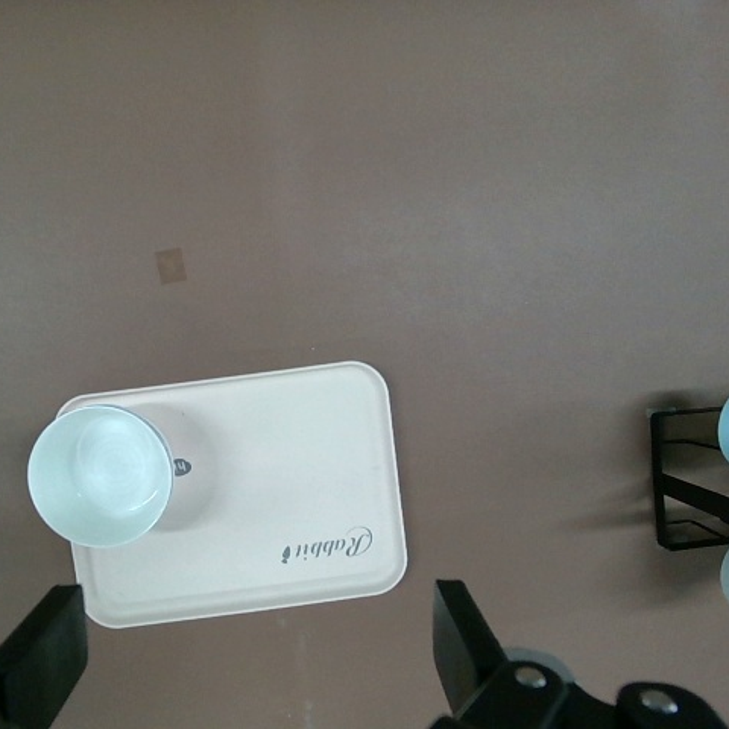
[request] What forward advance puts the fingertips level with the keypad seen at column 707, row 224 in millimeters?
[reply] Not visible
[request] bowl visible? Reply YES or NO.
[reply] YES
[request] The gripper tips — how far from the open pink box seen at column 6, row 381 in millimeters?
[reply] Not in view
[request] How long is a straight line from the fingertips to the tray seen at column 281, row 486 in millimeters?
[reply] 387
